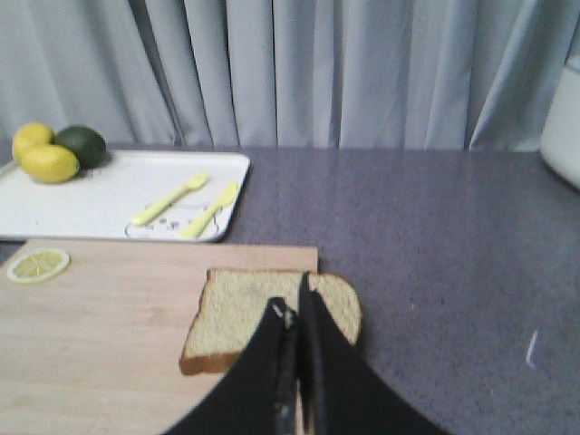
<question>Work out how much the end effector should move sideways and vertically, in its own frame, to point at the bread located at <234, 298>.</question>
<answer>left by 5.2cm, down by 14.5cm</answer>
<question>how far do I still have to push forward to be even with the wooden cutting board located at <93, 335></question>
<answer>22.1cm</answer>
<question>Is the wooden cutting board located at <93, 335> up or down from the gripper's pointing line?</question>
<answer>down</answer>
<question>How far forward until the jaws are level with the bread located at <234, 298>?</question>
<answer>24.5cm</answer>
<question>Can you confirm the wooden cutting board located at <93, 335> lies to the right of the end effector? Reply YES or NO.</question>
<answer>NO</answer>
